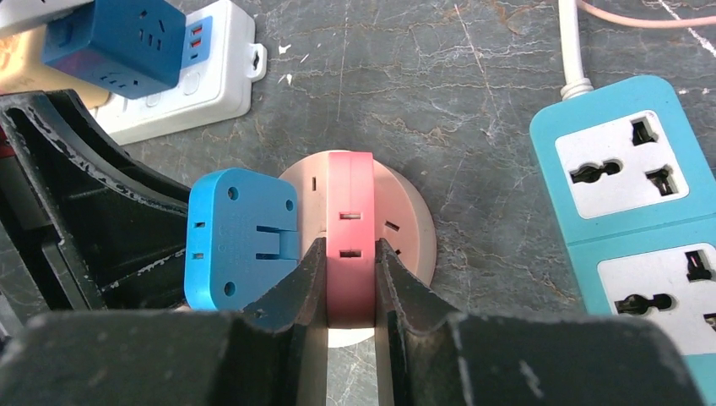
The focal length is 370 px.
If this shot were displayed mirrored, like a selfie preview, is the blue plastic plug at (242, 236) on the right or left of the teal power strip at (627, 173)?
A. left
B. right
B
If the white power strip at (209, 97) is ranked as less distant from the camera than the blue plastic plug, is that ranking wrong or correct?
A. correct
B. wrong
B
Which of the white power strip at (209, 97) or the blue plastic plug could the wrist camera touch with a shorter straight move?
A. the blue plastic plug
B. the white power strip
A
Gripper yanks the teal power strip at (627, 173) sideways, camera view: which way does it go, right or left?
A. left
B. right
A
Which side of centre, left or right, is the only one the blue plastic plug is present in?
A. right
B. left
B
